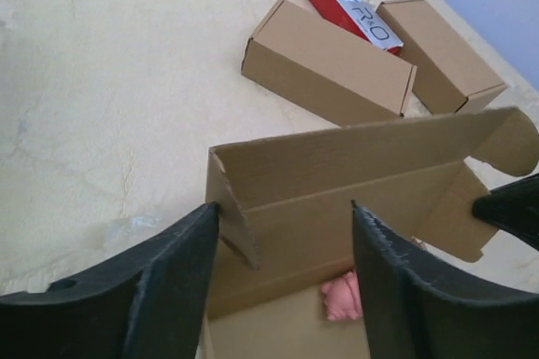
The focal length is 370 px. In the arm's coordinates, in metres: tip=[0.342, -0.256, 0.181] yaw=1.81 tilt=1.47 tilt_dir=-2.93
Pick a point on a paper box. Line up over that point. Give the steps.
Paper box: pixel (285, 190)
Going straight down, the gripper lands at: (242, 292)
Error right in the image ≈ 0.002 m
Error up in the image ≈ 0.018 m
Image right, in the arm's axes = (cos(yaw), sin(yaw)) = (cos(1.81), sin(1.81)) = (-0.237, 0.972)
Image up, in the arm's axes = (-sin(yaw), cos(yaw)) = (-0.972, -0.237)
Move = error right * image right + error up * image up = 0.002 * (-0.237, 0.972) + 0.018 * (-0.972, -0.237) = (-0.018, -0.002) m
New position = tip + move = (0.342, -0.256) + (-0.018, -0.002) = (0.324, -0.258) m
Distance to move = sqrt((-0.018)^2 + (-0.002)^2) = 0.018 m
Lined up before moving (within 0.02 m)? 0.018 < 0.02, so yes
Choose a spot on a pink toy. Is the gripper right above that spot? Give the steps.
Pink toy: pixel (341, 291)
Going straight down, the gripper lands at: (242, 292)
Error right in the image ≈ 0.081 m
Error up in the image ≈ 0.014 m
Image right, in the arm's axes = (cos(yaw), sin(yaw)) = (cos(1.81), sin(1.81)) = (-0.237, 0.972)
Image up, in the arm's axes = (-sin(yaw), cos(yaw)) = (-0.972, -0.237)
Move = error right * image right + error up * image up = 0.081 * (-0.237, 0.972) + 0.014 * (-0.972, -0.237) = (-0.033, 0.075) m
New position = tip + move = (0.342, -0.256) + (-0.033, 0.075) = (0.309, -0.181) m
Distance to move = sqrt((-0.033)^2 + 0.075^2) = 0.082 m
Lined up (within 0.02 m)? 0.082 >= 0.02, so no
